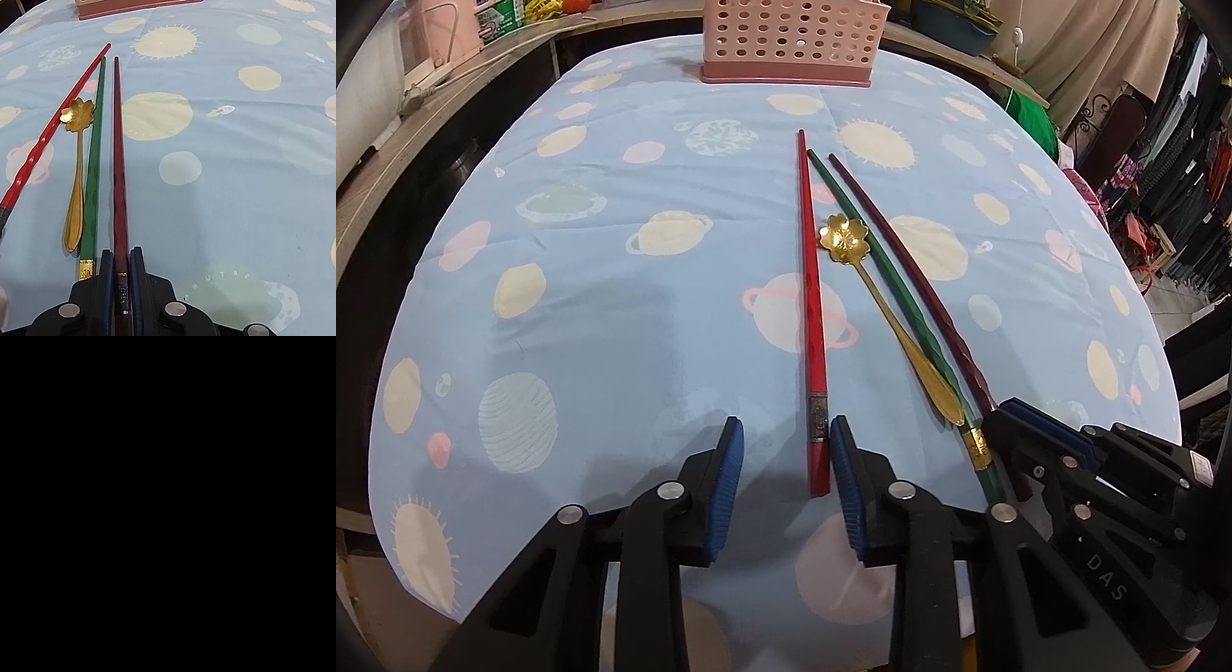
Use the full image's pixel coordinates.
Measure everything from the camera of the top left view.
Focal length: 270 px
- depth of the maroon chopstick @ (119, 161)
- 6.4 inches.
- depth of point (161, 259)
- 4.9 inches.
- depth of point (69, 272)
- 4.8 inches.
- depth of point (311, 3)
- 12.8 inches.
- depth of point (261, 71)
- 8.1 inches.
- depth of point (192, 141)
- 6.6 inches.
